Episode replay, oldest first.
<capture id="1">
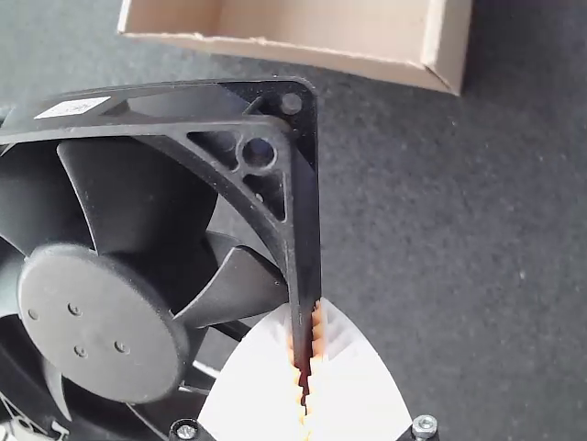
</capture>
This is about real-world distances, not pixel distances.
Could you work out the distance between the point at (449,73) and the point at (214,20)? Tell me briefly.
Somewhere around 16.7 cm.
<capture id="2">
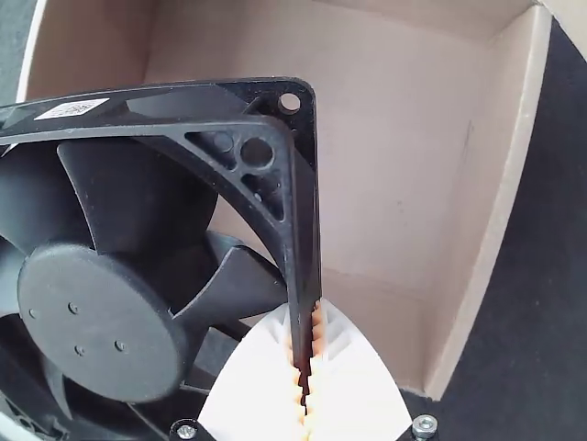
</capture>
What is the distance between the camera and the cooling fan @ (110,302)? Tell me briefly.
Estimated at 11.8 cm.
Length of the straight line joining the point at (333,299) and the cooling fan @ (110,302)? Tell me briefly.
About 11.6 cm, straight-line.
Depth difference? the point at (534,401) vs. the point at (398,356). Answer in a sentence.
It's 6.4 cm deeper.
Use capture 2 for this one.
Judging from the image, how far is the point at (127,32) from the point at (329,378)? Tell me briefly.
Roughly 18.2 cm in a straight line.
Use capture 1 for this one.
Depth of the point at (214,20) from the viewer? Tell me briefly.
Depth: 30.6 cm.
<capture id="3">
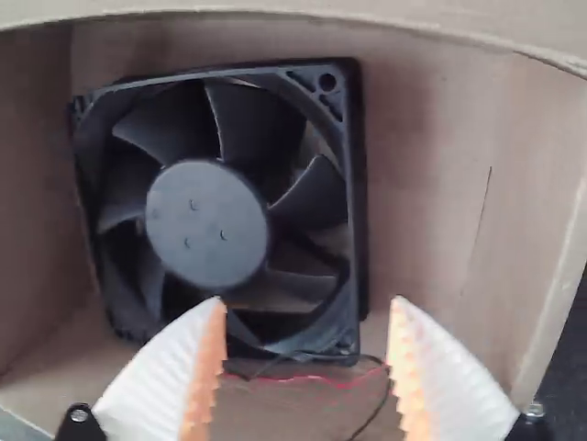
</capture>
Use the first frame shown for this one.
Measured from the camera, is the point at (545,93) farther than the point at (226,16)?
no
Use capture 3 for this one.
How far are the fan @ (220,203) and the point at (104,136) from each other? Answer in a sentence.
The distance is about 4.9 cm.
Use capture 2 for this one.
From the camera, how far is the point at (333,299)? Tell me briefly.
Estimated at 21.6 cm.
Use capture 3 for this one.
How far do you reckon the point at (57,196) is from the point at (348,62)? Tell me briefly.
approx 12.3 cm
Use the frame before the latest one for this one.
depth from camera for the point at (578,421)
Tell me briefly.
About 23.0 cm.
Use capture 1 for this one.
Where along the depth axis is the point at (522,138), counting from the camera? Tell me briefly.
Around 25.3 cm.
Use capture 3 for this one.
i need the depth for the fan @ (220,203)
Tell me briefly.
Looks like 15.2 cm.
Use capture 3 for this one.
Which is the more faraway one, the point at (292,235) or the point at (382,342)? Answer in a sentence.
The point at (382,342) is deeper.
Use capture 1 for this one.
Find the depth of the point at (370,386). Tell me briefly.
10.9 cm.
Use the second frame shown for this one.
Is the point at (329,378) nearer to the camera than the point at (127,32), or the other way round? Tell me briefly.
Closer: the point at (329,378)
